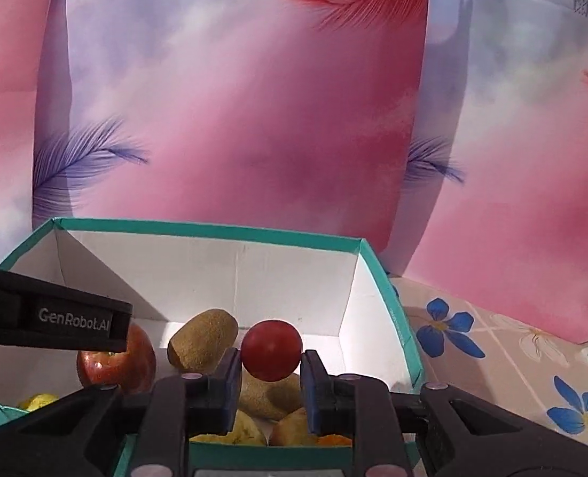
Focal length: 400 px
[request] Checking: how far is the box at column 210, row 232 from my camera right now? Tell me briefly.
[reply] Depth: 0.329 m.
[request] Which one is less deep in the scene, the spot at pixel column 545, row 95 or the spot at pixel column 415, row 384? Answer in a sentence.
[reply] The spot at pixel column 415, row 384 is in front.
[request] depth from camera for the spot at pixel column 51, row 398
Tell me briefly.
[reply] Depth: 0.203 m.
